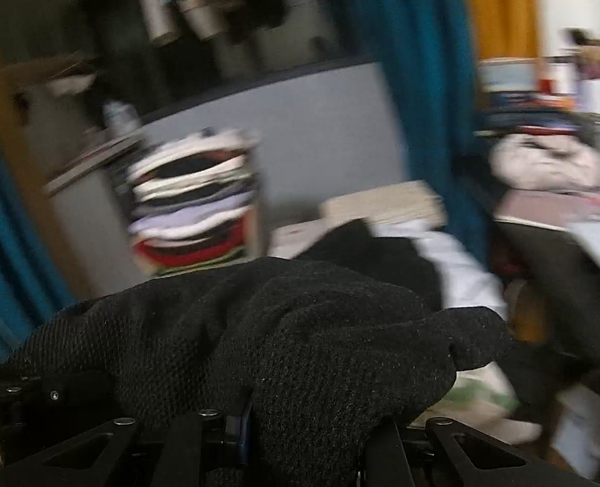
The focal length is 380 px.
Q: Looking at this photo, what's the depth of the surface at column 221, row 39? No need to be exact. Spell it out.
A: Two hundred forty-nine centimetres.
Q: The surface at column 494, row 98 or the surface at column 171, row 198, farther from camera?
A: The surface at column 171, row 198.
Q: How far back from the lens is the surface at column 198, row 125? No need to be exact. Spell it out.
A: Two hundred sixty-two centimetres.
